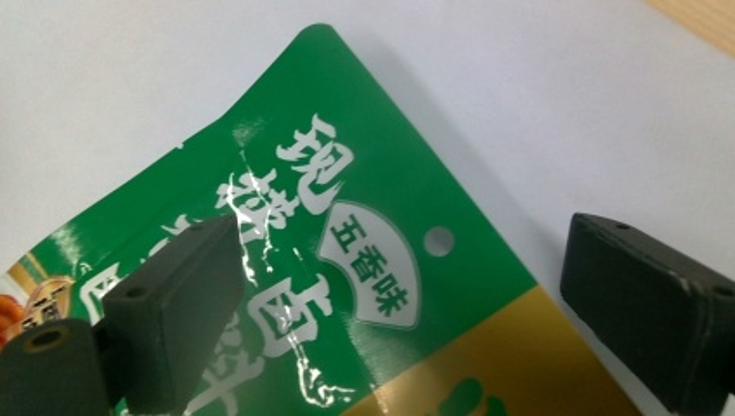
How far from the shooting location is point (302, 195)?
0.385 feet

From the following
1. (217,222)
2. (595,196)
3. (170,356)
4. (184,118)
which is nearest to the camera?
(170,356)

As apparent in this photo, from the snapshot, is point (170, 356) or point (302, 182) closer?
point (170, 356)

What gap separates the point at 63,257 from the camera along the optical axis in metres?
0.130

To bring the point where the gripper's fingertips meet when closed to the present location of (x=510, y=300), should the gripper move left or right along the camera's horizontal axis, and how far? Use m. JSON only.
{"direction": "right", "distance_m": 0.026}

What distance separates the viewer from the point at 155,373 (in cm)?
6.1

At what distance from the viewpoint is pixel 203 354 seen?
0.074 meters

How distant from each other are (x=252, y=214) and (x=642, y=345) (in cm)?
10.4

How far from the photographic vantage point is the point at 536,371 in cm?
8.8

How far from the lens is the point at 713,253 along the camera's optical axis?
0.102 metres

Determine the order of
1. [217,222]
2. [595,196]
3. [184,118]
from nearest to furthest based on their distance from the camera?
[217,222]
[595,196]
[184,118]

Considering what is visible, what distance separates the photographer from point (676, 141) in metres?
0.112

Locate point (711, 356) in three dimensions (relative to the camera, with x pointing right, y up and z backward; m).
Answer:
(0.055, -0.023, -0.060)

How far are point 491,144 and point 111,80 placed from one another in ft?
0.542

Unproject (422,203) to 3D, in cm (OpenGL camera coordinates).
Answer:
(1.5, 0.1, -10.4)

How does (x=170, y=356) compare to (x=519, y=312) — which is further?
(x=519, y=312)

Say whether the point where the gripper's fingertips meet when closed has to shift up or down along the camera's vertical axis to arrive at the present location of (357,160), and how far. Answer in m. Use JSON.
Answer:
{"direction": "up", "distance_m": 0.023}

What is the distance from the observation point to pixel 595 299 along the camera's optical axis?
0.081 m

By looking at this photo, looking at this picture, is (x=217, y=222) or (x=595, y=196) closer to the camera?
(x=217, y=222)

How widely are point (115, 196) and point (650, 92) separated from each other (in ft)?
0.599

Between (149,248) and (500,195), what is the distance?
0.115m

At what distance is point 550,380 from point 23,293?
0.171 meters

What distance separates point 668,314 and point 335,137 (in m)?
0.090

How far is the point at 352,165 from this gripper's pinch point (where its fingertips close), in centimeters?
2.5

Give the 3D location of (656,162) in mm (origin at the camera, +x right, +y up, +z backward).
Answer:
(87, 14, -112)

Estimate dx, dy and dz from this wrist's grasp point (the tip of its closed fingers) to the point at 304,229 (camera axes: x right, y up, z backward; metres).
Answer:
(-0.028, 0.002, -0.003)

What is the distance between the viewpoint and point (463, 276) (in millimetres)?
97
